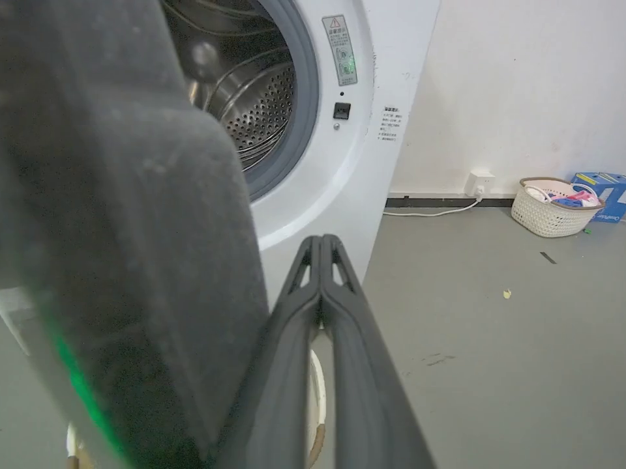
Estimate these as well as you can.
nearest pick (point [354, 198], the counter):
not in the image
pixel of the cream basket:
[557, 215]
the blue box at [608, 188] ↔ point [475, 74] distance (m):
0.772
point [501, 258] depth (from camera) (m):
1.005
nearer item, point [328, 51] vs point [548, 210]:
point [328, 51]
